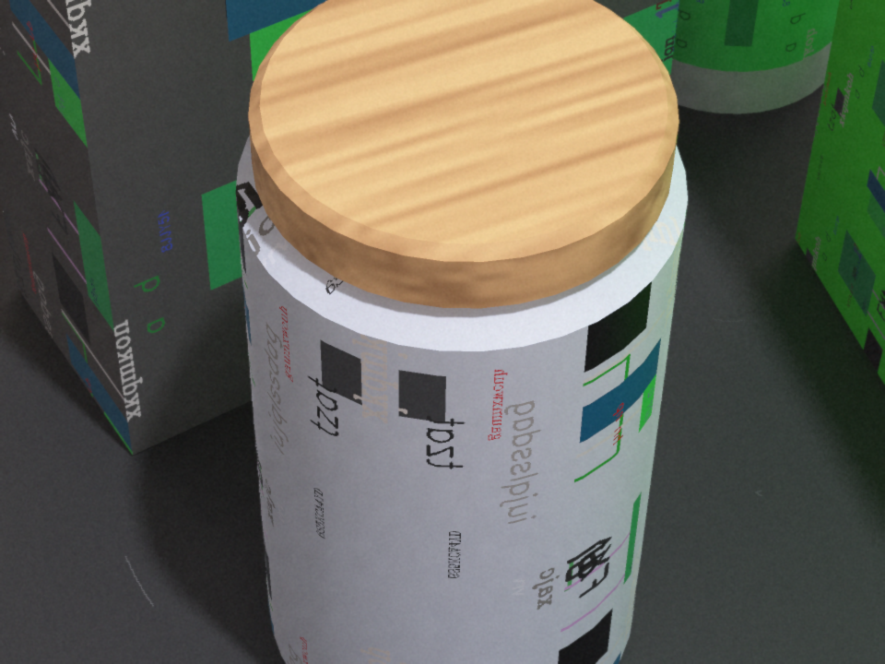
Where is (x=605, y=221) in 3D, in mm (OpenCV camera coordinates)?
(26, -18, 361)

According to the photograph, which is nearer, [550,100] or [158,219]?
[550,100]

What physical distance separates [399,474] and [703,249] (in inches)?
7.57

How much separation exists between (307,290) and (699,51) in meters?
0.239

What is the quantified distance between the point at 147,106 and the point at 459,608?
0.118 metres

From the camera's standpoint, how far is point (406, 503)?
39.9 cm

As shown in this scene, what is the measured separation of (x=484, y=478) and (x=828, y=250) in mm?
184

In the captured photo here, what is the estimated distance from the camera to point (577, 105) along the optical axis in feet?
1.238

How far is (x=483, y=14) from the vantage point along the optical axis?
39.3cm

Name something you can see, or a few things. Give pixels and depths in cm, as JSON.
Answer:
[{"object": "jar", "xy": [457, 326], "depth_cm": 36.7}]

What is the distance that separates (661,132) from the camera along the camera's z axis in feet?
1.224

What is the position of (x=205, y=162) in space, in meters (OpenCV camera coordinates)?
(-0.049, -0.035, 0.466)

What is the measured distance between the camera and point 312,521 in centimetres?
41.9

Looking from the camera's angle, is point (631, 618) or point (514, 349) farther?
point (631, 618)

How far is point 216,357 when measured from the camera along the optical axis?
0.511 metres

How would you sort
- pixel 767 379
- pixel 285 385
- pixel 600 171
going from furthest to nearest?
pixel 767 379
pixel 285 385
pixel 600 171

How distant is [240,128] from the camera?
466mm

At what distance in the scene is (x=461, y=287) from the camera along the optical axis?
360 mm
